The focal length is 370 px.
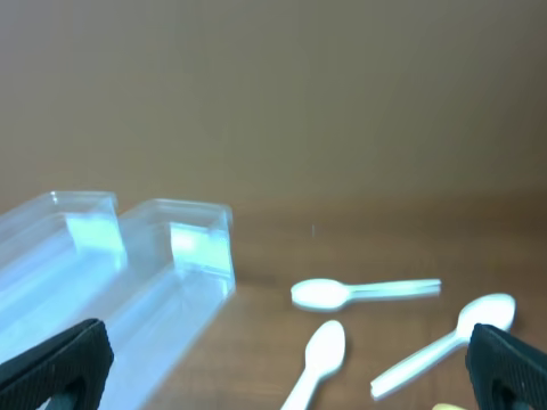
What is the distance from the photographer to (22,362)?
0.070 meters

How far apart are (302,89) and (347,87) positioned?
67 millimetres

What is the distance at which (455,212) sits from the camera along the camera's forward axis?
546 millimetres

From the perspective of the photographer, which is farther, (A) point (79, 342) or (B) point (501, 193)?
(B) point (501, 193)

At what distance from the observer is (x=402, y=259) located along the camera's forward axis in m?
0.461

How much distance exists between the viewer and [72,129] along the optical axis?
26.69 inches

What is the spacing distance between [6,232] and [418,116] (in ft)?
1.951

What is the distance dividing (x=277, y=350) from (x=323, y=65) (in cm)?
40.1

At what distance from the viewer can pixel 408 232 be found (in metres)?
0.511

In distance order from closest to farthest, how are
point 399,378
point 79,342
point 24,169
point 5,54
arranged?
point 79,342, point 399,378, point 5,54, point 24,169

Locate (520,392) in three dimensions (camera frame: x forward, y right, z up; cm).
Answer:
(7.2, 5.0, -3.8)

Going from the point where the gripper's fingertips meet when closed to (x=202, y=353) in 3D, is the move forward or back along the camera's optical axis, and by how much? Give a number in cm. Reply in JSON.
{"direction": "forward", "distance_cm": 27.3}

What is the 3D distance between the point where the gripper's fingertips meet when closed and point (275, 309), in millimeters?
326

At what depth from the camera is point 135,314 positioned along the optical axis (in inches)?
16.80

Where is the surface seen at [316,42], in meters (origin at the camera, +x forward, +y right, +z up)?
(0.530, 0.063, 0.235)

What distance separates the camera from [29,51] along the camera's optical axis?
0.624 meters

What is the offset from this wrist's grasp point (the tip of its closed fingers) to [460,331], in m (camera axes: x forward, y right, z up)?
(0.249, 0.175, -0.087)

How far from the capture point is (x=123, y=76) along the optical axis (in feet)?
2.009

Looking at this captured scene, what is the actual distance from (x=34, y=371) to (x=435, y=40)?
0.571 metres

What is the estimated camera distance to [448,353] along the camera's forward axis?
1.067ft

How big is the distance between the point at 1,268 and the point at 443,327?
0.535 m

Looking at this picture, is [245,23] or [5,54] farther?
[5,54]

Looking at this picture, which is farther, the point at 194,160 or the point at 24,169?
the point at 24,169

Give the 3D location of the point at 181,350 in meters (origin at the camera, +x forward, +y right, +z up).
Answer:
(0.373, -0.091, -0.145)

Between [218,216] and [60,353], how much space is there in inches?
13.87

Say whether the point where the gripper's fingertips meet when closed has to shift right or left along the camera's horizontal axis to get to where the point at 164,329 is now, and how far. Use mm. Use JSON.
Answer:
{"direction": "left", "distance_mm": 120}

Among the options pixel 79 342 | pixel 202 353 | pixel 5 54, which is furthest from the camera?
pixel 5 54
